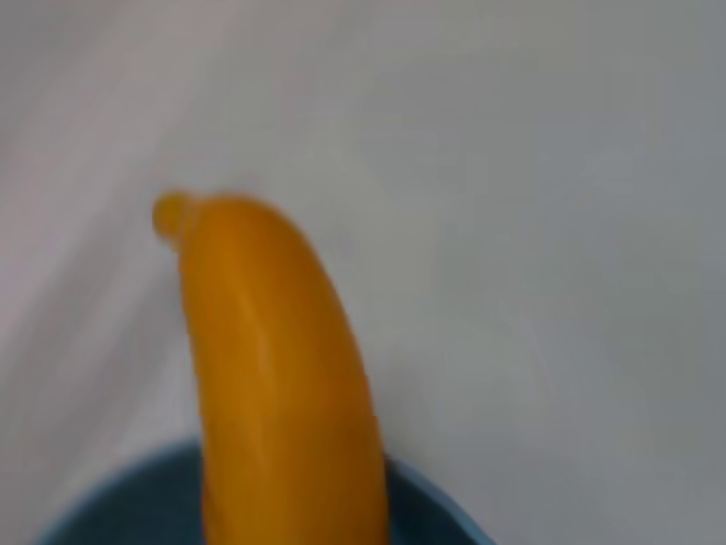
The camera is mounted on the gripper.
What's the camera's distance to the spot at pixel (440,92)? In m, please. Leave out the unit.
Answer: 0.335
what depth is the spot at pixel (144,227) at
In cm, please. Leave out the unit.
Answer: 33.4
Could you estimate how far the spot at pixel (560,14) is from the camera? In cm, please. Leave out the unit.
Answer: 34.2
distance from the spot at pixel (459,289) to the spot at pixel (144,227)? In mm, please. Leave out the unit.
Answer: 140
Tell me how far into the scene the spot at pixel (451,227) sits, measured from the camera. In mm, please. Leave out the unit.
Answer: 304
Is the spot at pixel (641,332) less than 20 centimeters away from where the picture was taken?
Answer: No.
